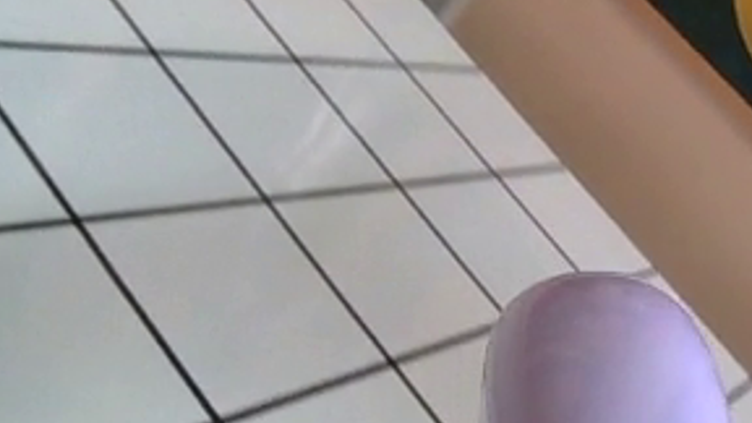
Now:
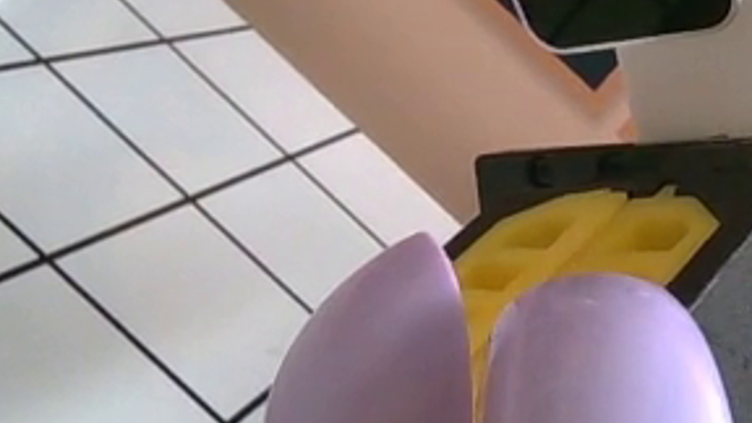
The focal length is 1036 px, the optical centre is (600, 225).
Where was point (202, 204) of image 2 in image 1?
hidden
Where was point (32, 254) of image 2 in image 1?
[379, 357]
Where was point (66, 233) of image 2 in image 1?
[407, 341]
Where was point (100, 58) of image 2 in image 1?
[442, 187]
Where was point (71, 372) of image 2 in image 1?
out of view
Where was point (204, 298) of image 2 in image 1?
hidden
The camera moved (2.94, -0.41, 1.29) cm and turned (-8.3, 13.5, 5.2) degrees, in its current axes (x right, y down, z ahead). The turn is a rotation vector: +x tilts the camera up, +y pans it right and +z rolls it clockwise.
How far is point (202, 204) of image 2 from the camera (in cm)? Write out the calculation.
Same point in image 1: hidden, so can't triangulate
Depth ≈ 51.4 cm
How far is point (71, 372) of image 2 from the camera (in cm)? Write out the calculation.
Same point in image 1: out of view, so can't triangulate
Depth ≈ 38.6 cm
